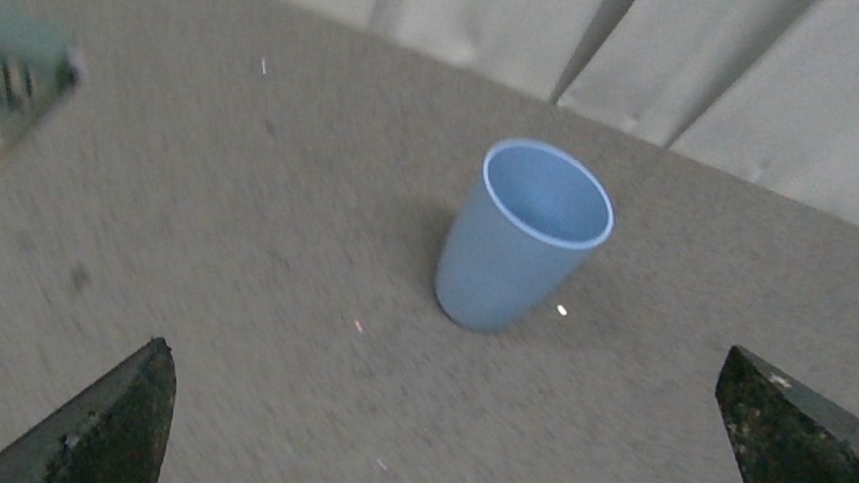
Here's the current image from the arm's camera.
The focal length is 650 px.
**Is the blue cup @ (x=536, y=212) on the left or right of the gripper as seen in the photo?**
Right, as far as I can tell.

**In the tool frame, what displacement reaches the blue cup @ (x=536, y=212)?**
Move the gripper 8.8 cm to the right, 11.3 cm down and 28.1 cm forward.

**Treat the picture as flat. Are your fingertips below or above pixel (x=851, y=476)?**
In the picture, the fingertips are above pixel (x=851, y=476).

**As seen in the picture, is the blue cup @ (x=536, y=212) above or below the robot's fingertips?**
In the picture, the blue cup @ (x=536, y=212) is above the robot's fingertips.

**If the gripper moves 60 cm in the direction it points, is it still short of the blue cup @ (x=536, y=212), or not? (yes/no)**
No

